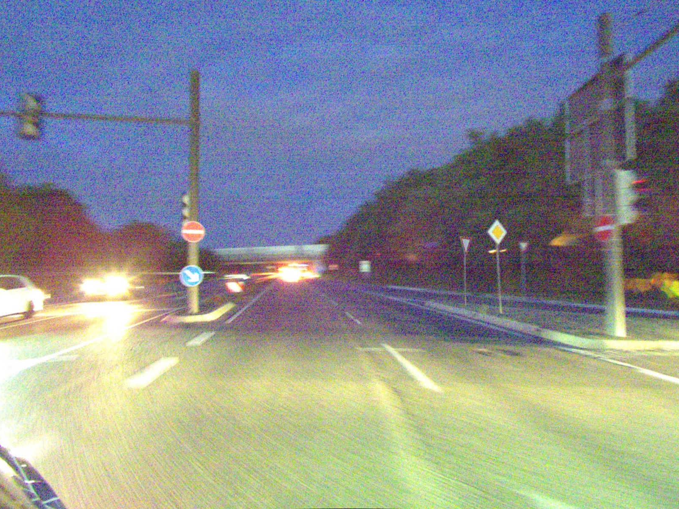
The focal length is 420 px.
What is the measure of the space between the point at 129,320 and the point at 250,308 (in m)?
4.78

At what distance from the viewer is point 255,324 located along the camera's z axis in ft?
39.1

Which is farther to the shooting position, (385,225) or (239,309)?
(385,225)

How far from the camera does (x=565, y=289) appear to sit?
25.5 metres

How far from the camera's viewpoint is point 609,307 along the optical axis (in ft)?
64.5

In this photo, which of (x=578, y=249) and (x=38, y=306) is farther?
(x=578, y=249)

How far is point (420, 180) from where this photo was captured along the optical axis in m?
75.1

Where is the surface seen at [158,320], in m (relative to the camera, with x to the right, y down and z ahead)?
(-5.20, 1.86, 12.41)

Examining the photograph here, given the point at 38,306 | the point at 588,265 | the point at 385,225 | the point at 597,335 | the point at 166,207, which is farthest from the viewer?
the point at 385,225

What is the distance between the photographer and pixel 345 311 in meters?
16.1

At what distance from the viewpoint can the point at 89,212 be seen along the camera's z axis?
47851 mm

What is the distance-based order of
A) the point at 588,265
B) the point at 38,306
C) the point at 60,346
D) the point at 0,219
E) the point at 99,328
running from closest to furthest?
the point at 60,346, the point at 99,328, the point at 38,306, the point at 588,265, the point at 0,219

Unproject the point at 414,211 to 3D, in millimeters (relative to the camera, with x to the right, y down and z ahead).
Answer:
(7792, -4255, 43168)

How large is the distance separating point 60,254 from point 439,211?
3932 cm

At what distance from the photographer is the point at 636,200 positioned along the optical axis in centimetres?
872

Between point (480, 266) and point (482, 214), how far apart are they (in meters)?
6.26

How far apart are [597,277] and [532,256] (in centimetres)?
507

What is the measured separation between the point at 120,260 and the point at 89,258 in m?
10.3

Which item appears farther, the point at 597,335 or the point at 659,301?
the point at 659,301

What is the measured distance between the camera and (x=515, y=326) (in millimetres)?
11218

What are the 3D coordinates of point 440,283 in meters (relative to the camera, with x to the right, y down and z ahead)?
(9.23, 2.53, 38.23)

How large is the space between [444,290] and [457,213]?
26.9 ft

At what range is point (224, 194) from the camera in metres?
12.6
